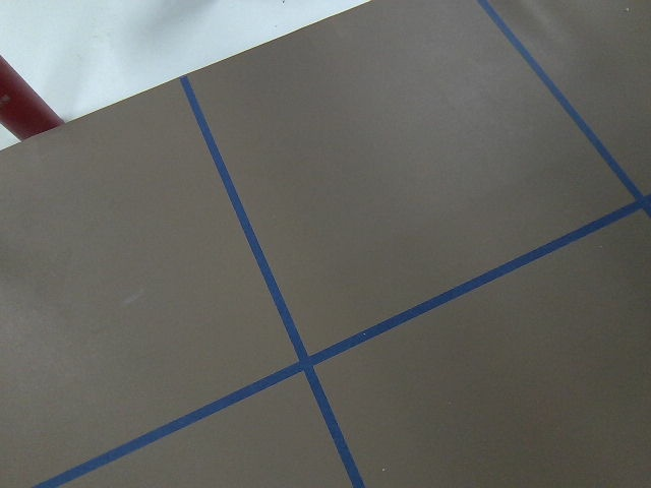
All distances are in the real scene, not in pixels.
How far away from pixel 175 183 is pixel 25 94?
227mm

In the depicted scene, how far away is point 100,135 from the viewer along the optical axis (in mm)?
578

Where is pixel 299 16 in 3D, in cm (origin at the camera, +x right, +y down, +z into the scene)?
(-3.8, -32.9, 67.5)

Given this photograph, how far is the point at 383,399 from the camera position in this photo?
454 millimetres

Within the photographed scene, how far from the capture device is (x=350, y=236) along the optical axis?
1.688ft

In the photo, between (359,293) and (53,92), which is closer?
(359,293)

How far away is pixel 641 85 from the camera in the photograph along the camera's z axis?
56.1 cm

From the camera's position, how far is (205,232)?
0.526 metres

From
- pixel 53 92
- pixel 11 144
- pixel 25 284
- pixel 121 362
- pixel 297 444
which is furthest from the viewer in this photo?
pixel 53 92

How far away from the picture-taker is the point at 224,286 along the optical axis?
1.650 feet

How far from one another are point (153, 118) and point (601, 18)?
580mm

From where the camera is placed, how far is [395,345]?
0.471m

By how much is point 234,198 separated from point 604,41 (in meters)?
0.497

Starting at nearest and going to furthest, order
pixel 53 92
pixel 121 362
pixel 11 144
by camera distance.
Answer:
pixel 121 362 → pixel 11 144 → pixel 53 92

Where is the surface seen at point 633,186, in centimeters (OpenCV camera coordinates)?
(33.7, -6.6, 51.7)

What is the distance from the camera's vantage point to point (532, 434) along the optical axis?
436 millimetres

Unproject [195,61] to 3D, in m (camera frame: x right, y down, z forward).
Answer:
(-0.182, -0.259, 0.660)

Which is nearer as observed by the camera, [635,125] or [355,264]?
[355,264]

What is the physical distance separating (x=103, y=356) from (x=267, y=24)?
493mm

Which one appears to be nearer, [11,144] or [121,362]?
[121,362]

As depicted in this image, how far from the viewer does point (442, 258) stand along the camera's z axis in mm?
500

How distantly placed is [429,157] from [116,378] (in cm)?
41.1

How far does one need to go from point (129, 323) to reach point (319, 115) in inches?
12.58
